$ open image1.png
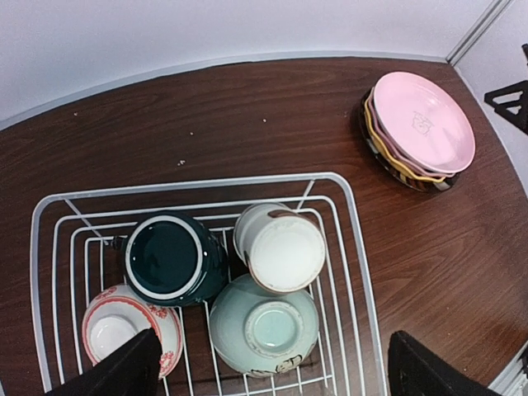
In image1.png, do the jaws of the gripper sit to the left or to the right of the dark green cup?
right
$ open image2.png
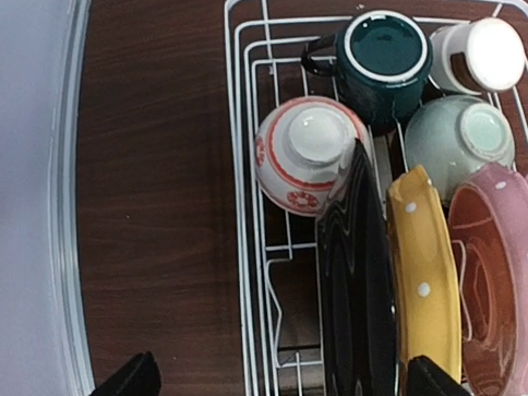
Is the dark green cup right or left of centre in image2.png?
right
